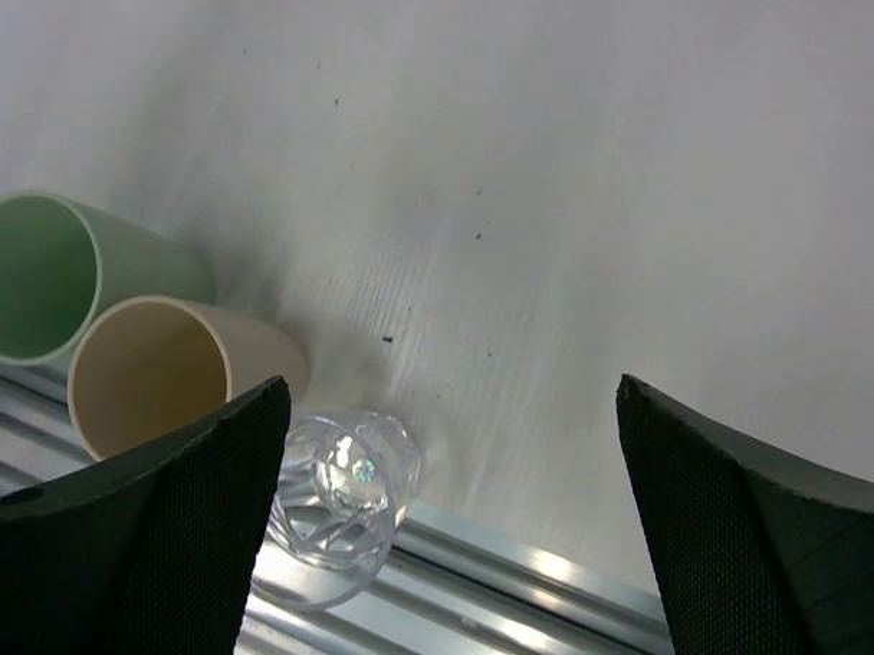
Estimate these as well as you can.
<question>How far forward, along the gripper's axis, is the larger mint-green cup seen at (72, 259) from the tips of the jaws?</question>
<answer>13.3 cm more.</answer>
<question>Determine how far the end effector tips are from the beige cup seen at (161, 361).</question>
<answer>19.8 cm in a straight line.</answer>
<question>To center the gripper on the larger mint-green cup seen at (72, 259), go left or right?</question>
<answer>Pretty sure it's left.</answer>
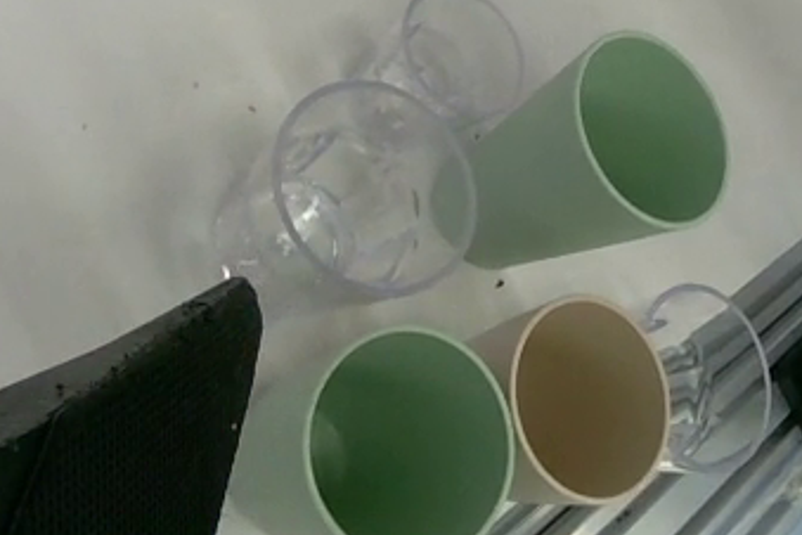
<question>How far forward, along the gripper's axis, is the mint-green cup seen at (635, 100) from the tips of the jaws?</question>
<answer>21.5 cm more.</answer>
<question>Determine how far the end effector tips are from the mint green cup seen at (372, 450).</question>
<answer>25.1 cm in a straight line.</answer>
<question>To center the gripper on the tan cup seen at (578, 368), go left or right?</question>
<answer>Pretty sure it's right.</answer>
